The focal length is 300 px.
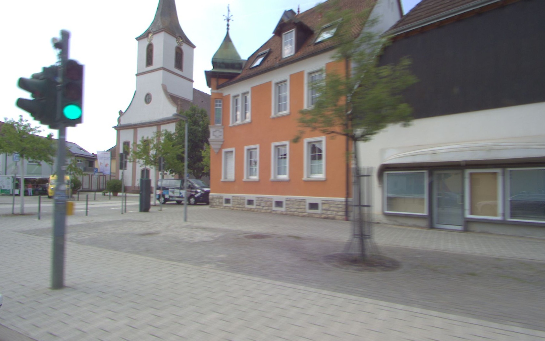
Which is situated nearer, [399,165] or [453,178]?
[453,178]

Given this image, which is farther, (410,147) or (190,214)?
(190,214)

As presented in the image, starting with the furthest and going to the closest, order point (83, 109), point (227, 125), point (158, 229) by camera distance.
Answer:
point (227, 125)
point (158, 229)
point (83, 109)

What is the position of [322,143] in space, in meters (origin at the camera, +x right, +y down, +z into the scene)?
(2.41, -1.26, 14.41)

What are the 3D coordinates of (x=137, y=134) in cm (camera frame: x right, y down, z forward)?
(-2333, -590, 5129)

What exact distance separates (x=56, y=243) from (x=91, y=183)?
52.8 meters

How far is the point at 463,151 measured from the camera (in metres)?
9.71

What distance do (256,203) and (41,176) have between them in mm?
37656

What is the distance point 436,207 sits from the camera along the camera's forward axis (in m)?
11.2

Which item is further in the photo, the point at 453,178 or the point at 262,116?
the point at 262,116

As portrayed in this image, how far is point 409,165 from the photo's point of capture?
1160 cm

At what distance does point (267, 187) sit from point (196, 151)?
1041 inches

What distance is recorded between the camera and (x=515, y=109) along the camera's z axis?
9.62m

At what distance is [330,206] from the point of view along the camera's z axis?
1380 cm

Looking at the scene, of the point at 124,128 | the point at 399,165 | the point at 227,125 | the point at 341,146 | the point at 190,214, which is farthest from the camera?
the point at 124,128

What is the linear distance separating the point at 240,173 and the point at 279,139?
3627mm

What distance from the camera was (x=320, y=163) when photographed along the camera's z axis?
48.1ft

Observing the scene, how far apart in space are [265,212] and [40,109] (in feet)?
43.3

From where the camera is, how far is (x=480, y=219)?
9848mm

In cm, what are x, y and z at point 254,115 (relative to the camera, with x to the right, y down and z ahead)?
(-105, -310, 1752)

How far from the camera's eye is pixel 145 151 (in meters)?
21.0

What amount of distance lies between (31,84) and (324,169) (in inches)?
462

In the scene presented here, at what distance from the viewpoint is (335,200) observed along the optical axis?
13588 mm
